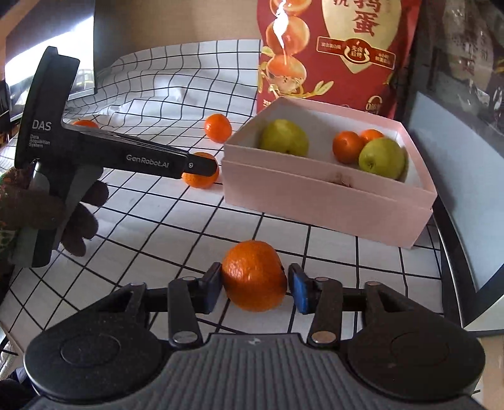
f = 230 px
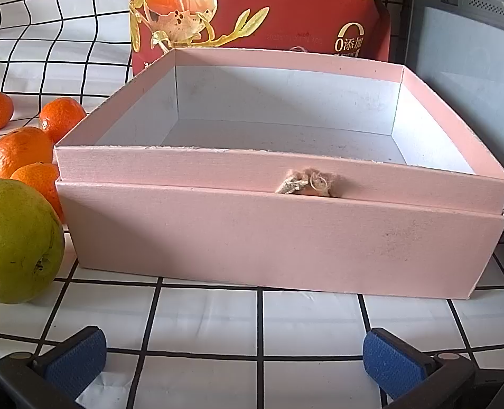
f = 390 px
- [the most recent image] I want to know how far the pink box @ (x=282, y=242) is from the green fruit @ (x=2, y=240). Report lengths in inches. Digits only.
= 4.6
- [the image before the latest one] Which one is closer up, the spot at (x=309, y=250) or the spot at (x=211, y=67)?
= spot at (x=309, y=250)
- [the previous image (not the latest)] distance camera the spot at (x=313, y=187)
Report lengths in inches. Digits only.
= 7.7
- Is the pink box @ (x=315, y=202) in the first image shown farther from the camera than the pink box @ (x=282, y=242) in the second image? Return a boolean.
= true
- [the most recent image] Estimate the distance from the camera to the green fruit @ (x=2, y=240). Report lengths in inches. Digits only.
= 5.4
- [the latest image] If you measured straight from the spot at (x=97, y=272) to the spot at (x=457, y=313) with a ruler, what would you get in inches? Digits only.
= 7.1
